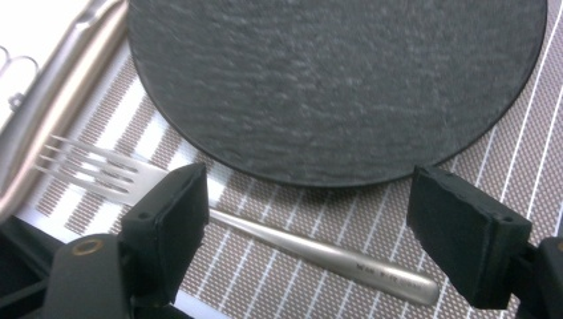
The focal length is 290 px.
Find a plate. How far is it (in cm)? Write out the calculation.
Pixel: (332, 85)
Edges: (149, 93), (518, 93)
Span in pixels = 518 - 149 = 369 px
Actual span ≈ 16.9 cm
Depth = focal length × actual span / span in pixels = 290 × 16.9 / 369 = 13.3 cm
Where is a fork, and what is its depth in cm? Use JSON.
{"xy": [298, 245], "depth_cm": 13.7}
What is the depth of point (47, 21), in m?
0.178
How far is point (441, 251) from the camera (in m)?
0.081
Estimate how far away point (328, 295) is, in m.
0.132
